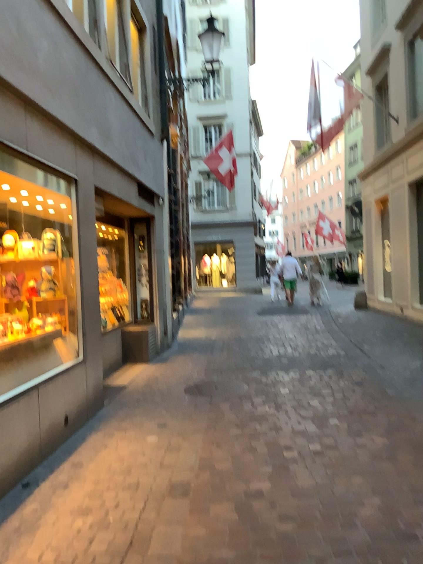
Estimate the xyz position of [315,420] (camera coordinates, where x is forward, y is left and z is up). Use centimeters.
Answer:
(396, -88, -122)

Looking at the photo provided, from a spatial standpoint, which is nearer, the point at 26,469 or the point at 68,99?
the point at 26,469

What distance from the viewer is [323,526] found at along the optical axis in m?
2.40

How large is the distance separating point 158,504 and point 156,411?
175cm

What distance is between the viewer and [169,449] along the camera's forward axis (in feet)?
11.4

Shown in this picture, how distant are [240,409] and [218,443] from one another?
86 cm

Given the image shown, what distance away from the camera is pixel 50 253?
4137mm

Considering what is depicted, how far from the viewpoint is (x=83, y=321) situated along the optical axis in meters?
4.32

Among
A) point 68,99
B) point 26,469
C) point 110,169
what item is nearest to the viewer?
point 26,469

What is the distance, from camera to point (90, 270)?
14.6ft

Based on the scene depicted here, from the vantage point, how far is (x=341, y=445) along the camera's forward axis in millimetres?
3430

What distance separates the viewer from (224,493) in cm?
276

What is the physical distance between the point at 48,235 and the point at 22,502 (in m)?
2.20

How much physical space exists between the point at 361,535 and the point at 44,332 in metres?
2.66

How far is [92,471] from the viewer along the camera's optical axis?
310 cm

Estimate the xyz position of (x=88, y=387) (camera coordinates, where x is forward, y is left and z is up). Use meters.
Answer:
(4.27, 1.12, -1.02)

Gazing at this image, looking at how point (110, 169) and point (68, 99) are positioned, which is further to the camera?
point (110, 169)

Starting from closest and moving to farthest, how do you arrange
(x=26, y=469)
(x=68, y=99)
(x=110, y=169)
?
(x=26, y=469) < (x=68, y=99) < (x=110, y=169)

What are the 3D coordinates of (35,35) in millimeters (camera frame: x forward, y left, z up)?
(3451, 1290, 1770)

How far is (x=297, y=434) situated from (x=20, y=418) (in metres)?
2.04

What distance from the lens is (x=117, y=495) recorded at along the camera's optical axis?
2.75 m

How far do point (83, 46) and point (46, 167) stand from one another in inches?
53.3
